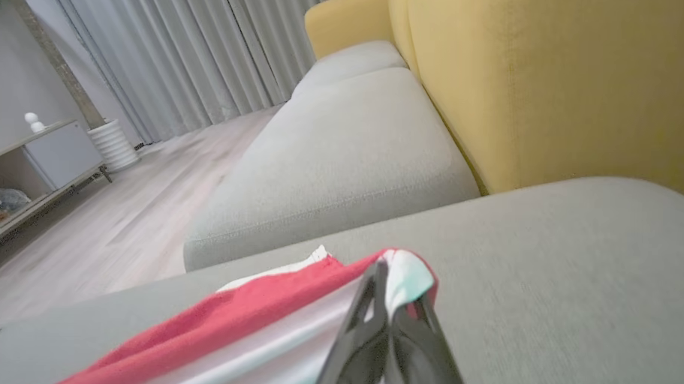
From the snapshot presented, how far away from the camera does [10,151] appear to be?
2450 millimetres

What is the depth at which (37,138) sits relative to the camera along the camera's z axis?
2.548m

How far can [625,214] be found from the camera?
33.1 cm

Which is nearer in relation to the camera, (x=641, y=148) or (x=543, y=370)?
(x=543, y=370)

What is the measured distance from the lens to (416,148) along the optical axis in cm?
70.8

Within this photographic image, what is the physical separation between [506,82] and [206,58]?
364.4cm

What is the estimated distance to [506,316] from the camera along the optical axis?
0.258 m

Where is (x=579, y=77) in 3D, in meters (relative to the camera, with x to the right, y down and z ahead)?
(0.301, -0.147, 0.458)

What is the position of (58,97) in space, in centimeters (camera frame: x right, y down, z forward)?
(-221.4, -73.2, 324.2)

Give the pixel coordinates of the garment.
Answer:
(169, 365)

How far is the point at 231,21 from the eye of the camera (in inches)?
139.54

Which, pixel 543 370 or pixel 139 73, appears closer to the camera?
pixel 543 370

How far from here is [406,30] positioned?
162.9 cm

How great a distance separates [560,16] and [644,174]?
0.882ft

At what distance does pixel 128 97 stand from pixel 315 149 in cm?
368.5

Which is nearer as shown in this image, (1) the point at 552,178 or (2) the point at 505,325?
(2) the point at 505,325

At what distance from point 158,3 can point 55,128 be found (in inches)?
58.54

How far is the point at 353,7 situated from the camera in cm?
270.3
